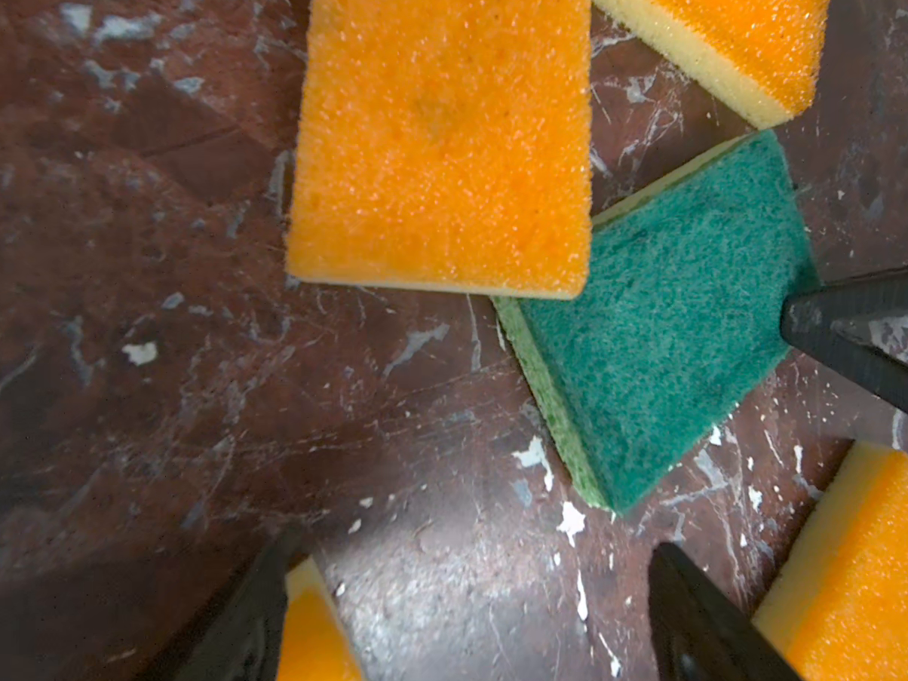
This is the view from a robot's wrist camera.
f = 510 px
Which way should I push the green-topped rectangular sponge located at x=643, y=359 to get it farther from the orange sponge located at x=442, y=167: right or left, from the camera's view?
Answer:
Right
After a horizontal flip (left swapped with right), which half of the image would the green-topped rectangular sponge located at x=643, y=359 be in, right or left?
Answer:
Left
Working up from the photo's lower edge, would the green-topped rectangular sponge located at x=643, y=359 be met later than the orange sponge located at x=442, y=167?
Answer:
No
